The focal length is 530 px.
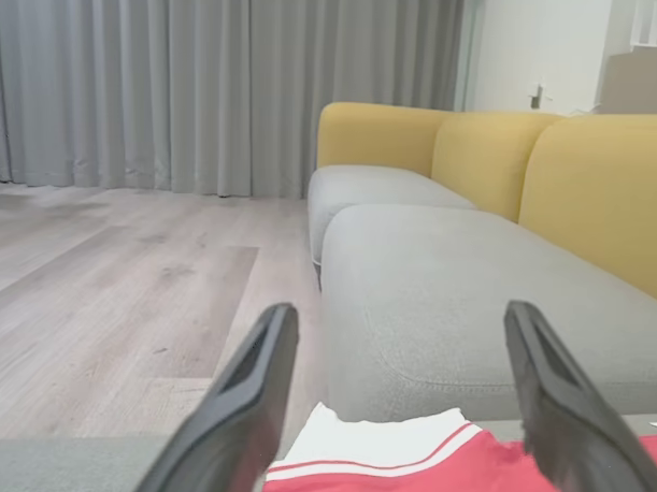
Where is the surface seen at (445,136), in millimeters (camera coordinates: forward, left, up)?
(2496, -563, 522)

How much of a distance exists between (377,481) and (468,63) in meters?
3.342

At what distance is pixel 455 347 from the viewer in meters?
0.611

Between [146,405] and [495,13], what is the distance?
105.44 inches

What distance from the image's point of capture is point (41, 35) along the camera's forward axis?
340.1 centimetres

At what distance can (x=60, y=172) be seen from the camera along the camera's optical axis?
3.584 m

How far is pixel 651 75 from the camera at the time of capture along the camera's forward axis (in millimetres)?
1452

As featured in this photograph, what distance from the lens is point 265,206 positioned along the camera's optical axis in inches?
129.31

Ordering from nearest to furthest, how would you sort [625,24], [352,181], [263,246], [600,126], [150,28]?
[600,126] < [625,24] < [352,181] < [263,246] < [150,28]

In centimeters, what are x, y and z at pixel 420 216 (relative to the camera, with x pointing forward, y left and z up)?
(134.6, -24.0, 7.6)

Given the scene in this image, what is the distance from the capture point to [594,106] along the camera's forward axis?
1750 millimetres

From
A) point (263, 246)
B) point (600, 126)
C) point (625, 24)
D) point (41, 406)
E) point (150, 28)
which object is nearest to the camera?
point (41, 406)

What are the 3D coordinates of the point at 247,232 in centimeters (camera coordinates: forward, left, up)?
(259.8, 37.8, 6.1)

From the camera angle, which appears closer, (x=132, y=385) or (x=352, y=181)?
(x=132, y=385)

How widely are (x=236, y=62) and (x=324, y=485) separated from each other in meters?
3.451

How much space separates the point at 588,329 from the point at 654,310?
0.596ft

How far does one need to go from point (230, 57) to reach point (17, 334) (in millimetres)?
2493

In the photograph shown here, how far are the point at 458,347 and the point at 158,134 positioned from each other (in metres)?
3.299

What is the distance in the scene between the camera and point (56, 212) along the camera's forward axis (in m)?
2.825

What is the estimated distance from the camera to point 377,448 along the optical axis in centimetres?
37.4

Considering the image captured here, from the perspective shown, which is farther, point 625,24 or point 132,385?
point 625,24

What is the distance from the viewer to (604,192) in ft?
3.711

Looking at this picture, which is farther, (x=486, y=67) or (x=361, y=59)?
(x=361, y=59)
